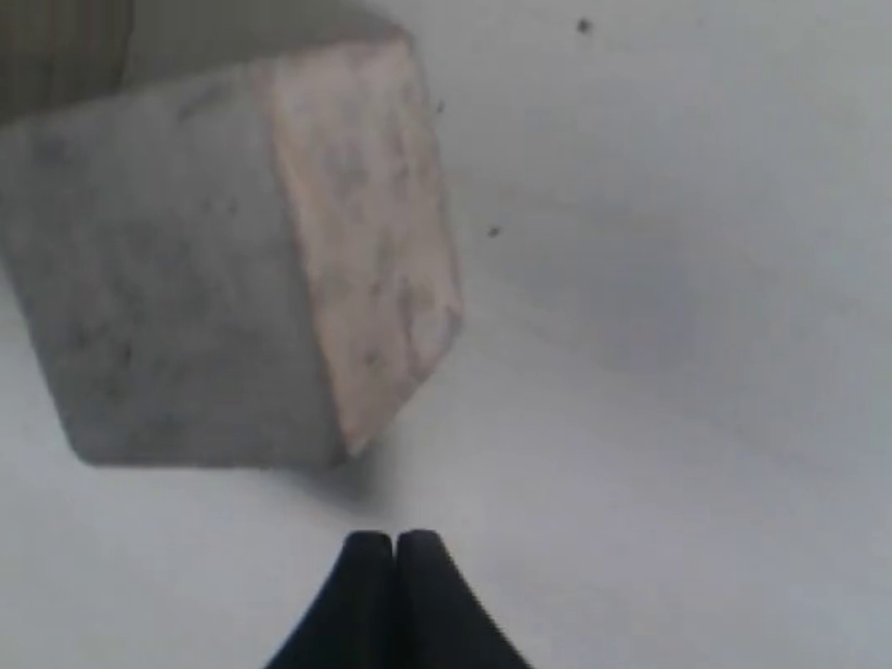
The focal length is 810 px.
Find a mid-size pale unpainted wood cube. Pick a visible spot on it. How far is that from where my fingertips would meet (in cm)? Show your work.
Where the fingertips would meet: pixel (385, 581), depth ≈ 12.0 cm
Mid-size pale unpainted wood cube: pixel (224, 239), depth ≈ 8.0 cm
Forward = object depth − fingertip depth = 8.0 − 12.0 = -4.0 cm
Right of the fingertips ≈ -1.6 cm
Down from the fingertips ≈ -4.4 cm
Straight-line distance = √(forward² + right² + down²) = √((-4.0)² + (-1.6)² + (-4.4)²) = 6.2 cm
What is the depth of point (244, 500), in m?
0.151
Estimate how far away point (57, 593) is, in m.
0.187
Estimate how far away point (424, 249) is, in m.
0.104
